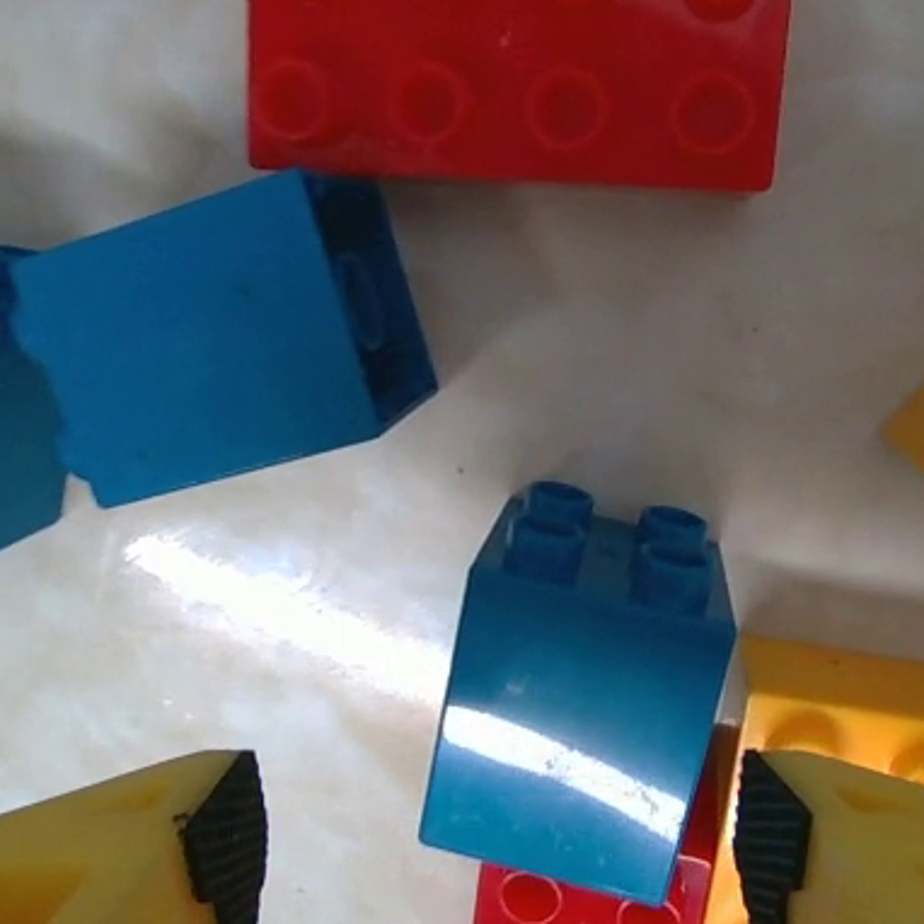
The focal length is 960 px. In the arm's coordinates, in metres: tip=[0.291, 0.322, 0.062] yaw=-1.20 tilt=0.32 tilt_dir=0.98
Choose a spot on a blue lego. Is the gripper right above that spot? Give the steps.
Blue lego: pixel (596, 627)
Going straight down, the gripper lands at: (532, 706)
Error right in the image: about 0.007 m
Error up in the image: about 0.010 m
Image right, in the arm's axes = (cos(yaw), sin(yaw)) = (cos(-1.20), sin(-1.20)) = (0.362, -0.932)
Image up, in the arm's axes = (-sin(yaw), cos(yaw)) = (0.932, 0.362)
Move = error right * image right + error up * image up = 0.007 * (0.362, -0.932) + 0.010 * (0.932, 0.362) = (0.012, -0.003) m
New position = tip + move = (0.291, 0.322) + (0.012, -0.003) = (0.303, 0.319) m
Length of the move = sqrt(0.012^2 + (-0.003)^2) = 0.012 m
Lined up (within 0.02 m)? 0.012 < 0.02, so yes
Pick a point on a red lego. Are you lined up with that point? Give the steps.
Red lego: pixel (557, 35)
Going straight down, the gripper lands at: (532, 706)
Error right in the image: about 0.001 m
Error up in the image: about 0.077 m
Image right, in the arm's axes = (cos(yaw), sin(yaw)) = (cos(-1.20), sin(-1.20)) = (0.362, -0.932)
Image up, in the arm's axes = (-sin(yaw), cos(yaw)) = (0.932, 0.362)
Move = error right * image right + error up * image up = 0.001 * (0.362, -0.932) + 0.077 * (0.932, 0.362) = (0.072, 0.027) m
New position = tip + move = (0.291, 0.322) + (0.072, 0.027) = (0.363, 0.349) m
Length of the move = sqrt(0.072^2 + 0.027^2) = 0.077 m
Lined up (within 0.02 m)? 0.077 >= 0.02, so no
